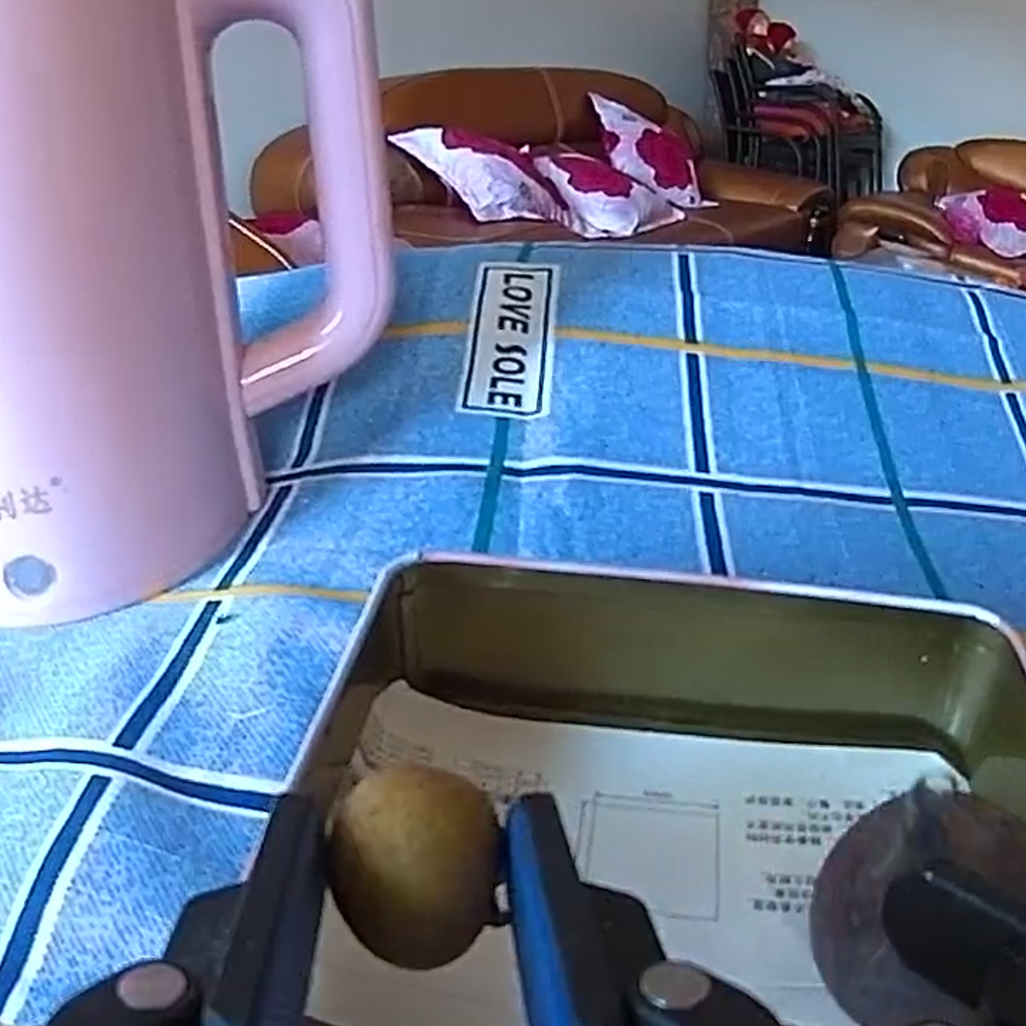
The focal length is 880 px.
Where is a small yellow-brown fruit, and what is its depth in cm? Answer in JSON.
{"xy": [417, 838], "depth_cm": 10.6}
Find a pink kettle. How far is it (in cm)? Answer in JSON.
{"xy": [4, 84], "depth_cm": 18.5}
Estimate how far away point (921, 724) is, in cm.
19.2
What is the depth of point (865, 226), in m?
2.783
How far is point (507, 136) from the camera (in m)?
2.460
